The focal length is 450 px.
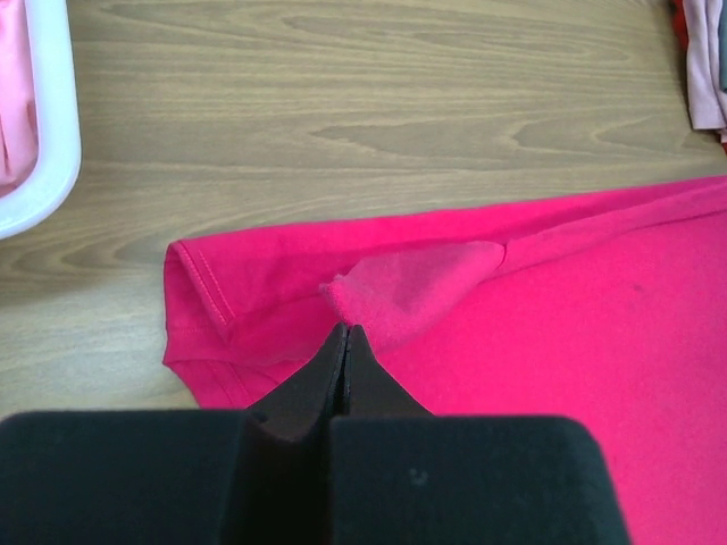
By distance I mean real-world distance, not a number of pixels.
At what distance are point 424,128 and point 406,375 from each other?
20.1 centimetres

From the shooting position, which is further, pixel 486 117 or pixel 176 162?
pixel 486 117

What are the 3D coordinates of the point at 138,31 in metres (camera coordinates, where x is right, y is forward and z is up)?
(-0.155, 0.298, 0.167)

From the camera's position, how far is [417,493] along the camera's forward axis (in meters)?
0.030

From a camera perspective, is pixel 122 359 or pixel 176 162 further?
pixel 176 162

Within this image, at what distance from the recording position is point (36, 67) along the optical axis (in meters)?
0.179

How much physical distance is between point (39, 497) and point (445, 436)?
2.9 cm

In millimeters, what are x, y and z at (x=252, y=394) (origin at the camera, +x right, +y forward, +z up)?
(-72, 281, -74)

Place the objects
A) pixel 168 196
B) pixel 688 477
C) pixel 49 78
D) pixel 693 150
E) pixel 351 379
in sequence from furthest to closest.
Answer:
pixel 693 150, pixel 688 477, pixel 168 196, pixel 49 78, pixel 351 379

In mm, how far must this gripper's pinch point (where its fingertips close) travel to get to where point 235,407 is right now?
160

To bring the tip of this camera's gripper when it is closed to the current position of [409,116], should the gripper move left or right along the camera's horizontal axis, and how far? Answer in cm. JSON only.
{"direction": "right", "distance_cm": 4.2}

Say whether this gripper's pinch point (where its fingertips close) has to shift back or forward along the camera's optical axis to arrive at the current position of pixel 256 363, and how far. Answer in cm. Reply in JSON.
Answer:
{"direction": "forward", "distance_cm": 13.3}

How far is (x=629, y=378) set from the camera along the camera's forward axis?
400 mm

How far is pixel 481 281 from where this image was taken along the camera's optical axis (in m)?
0.353

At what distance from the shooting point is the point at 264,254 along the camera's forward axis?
0.297 meters

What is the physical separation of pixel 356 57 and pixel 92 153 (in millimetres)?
209

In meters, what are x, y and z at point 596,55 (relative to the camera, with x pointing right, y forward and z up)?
(0.246, 0.470, 0.238)

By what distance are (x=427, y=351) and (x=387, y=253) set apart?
0.258ft

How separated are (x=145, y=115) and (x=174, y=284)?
4.52 inches

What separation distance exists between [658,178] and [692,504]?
320 millimetres

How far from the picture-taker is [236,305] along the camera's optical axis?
281mm

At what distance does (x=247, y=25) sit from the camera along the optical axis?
0.328 meters

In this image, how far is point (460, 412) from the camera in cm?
33.1

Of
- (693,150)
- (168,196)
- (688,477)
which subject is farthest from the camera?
(693,150)

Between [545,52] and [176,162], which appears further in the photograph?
[545,52]

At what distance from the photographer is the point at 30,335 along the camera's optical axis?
246mm

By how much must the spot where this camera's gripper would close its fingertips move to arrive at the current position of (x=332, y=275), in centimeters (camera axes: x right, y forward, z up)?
(-1.8, 16.3, 2.1)
